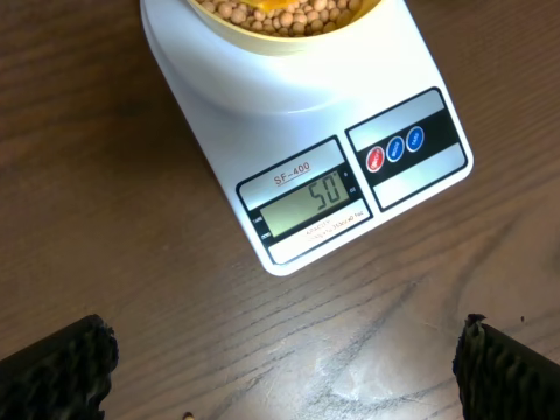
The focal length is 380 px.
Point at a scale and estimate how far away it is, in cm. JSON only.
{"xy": [300, 106], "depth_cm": 20.8}
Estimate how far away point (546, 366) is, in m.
0.072
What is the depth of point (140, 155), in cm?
23.1
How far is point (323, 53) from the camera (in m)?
0.206
